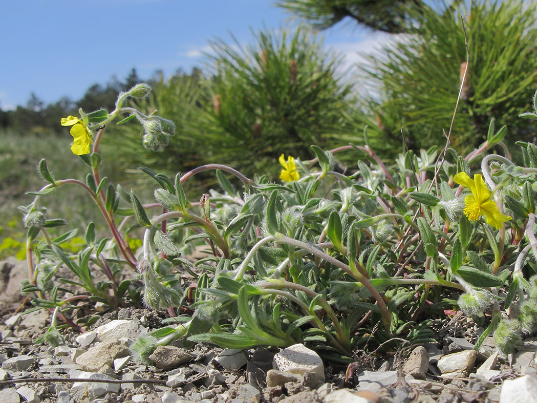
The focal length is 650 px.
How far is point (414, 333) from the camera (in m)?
0.22
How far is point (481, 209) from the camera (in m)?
0.21
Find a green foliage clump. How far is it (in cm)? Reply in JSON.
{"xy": [333, 246], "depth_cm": 22.3}
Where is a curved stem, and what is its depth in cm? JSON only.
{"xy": [217, 167], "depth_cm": 24.9}
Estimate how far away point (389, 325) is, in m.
0.23
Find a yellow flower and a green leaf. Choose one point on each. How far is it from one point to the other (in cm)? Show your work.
Yellow flower: at (480, 200), depth ~ 20.7 cm
Green leaf: at (227, 340), depth ~ 19.9 cm
Offset across the image ~ 9.0 cm
Depth offset = 20.7 - 19.9 = 0.8 cm
Straight-line distance = sqrt(offset across the image**2 + depth offset**2) = sqrt(9.0**2 + 0.8**2) = 9.0 cm
